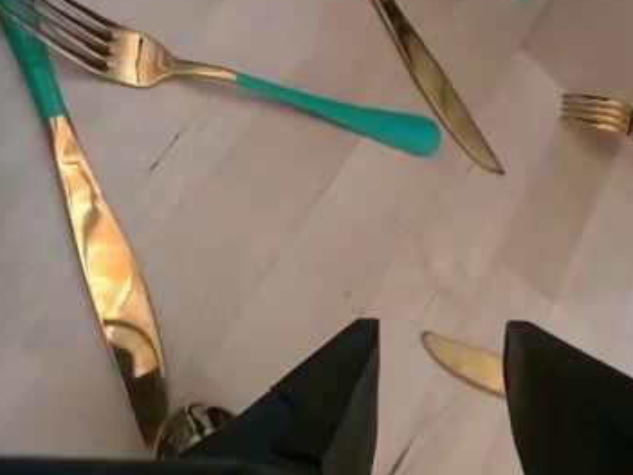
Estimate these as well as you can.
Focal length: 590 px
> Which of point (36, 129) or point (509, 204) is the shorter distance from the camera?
point (36, 129)
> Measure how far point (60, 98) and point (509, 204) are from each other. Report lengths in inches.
9.0
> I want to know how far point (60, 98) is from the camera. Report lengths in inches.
9.7
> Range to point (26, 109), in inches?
9.5
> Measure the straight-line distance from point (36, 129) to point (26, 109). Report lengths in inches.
0.3
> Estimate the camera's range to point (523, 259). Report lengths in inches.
12.5
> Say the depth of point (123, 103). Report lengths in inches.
10.1
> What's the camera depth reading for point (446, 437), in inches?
10.9
